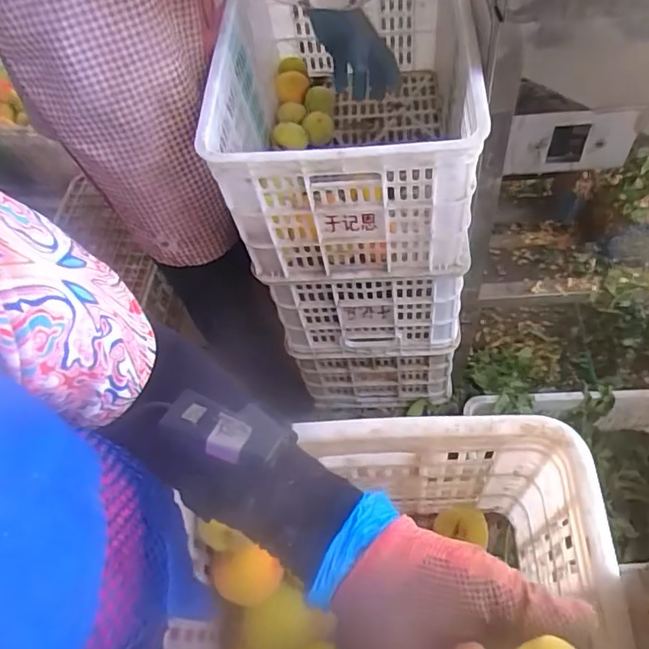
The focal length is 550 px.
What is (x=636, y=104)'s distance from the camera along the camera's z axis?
74.2cm

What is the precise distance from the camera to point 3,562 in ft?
0.698

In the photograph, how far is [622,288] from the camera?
1.091 m

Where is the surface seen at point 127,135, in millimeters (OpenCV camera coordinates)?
(-255, -246, 725)

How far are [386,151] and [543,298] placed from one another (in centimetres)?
63.6

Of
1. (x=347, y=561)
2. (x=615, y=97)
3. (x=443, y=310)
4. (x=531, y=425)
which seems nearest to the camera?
(x=347, y=561)

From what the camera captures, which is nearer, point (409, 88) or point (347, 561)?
point (347, 561)

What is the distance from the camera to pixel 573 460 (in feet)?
1.405

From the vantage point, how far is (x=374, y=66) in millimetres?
767

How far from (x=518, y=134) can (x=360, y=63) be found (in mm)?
254

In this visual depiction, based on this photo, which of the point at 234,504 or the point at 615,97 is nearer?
the point at 234,504

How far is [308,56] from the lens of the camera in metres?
1.025

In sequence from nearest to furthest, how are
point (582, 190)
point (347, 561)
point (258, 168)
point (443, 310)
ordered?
1. point (347, 561)
2. point (258, 168)
3. point (443, 310)
4. point (582, 190)

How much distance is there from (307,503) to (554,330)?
1.384 m

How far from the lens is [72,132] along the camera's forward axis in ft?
2.389

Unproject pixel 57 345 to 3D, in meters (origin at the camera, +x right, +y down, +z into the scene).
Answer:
(-0.128, 0.010, 0.278)

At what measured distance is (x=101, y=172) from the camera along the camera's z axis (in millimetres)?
777

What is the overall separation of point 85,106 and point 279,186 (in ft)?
0.839

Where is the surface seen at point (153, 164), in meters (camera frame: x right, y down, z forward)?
(-0.231, -0.219, 0.761)

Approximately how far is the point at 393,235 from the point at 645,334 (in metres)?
1.040

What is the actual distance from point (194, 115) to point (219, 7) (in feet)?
0.504

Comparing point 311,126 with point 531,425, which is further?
point 311,126

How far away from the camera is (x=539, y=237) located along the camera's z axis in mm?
1160
